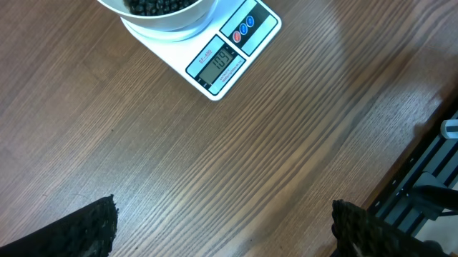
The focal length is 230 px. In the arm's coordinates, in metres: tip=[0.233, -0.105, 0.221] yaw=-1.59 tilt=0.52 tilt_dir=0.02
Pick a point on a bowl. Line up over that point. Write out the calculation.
Bowl: pixel (170, 21)
Spot straight below the gripper: (233, 163)
Offset right in the image ≈ -0.069 m
Offset up in the image ≈ 0.161 m
Image right, in the arm's axes = (cos(yaw), sin(yaw)) = (cos(-1.59), sin(-1.59)) = (-0.019, -1.000)
Image up, in the arm's axes = (-sin(yaw), cos(yaw)) = (1.000, -0.019)
Move = offset right × image right + offset up × image up = -0.069 × (-0.019, -1.000) + 0.161 × (1.000, -0.019) = (0.162, 0.066) m
Target = tip + move = (0.233, -0.105) + (0.162, 0.066) = (0.395, -0.039) m
Length of the move = √(0.162² + 0.066²) = 0.175 m
Lined up already (within 0.02 m)? 0.175 ≥ 0.02, so no
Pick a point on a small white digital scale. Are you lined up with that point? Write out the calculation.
Small white digital scale: pixel (210, 50)
Spot straight below the gripper: (233, 163)
Offset right in the image ≈ -0.032 m
Offset up in the image ≈ 0.155 m
Image right, in the arm's axes = (cos(yaw), sin(yaw)) = (cos(-1.59), sin(-1.59)) = (-0.019, -1.000)
Image up, in the arm's axes = (-sin(yaw), cos(yaw)) = (1.000, -0.019)
Move = offset right × image right + offset up × image up = -0.032 × (-0.019, -1.000) + 0.155 × (1.000, -0.019) = (0.156, 0.029) m
Target = tip + move = (0.233, -0.105) + (0.156, 0.029) = (0.389, -0.076) m
Length of the move = √(0.156² + 0.029²) = 0.159 m
Lined up (within 0.02 m)? 0.159 ≥ 0.02, so no
